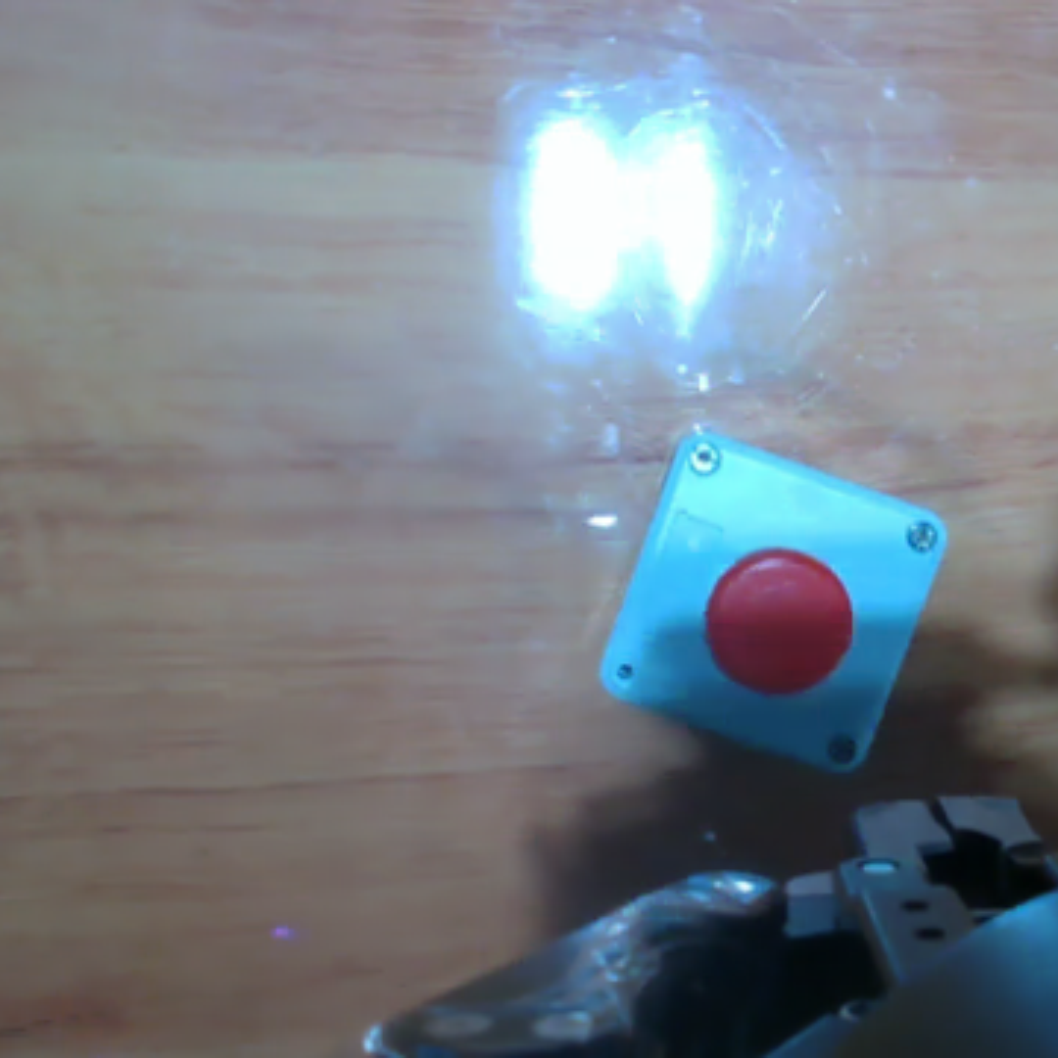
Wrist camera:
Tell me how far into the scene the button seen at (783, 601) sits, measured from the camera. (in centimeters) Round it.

31

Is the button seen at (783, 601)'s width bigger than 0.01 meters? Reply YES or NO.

YES

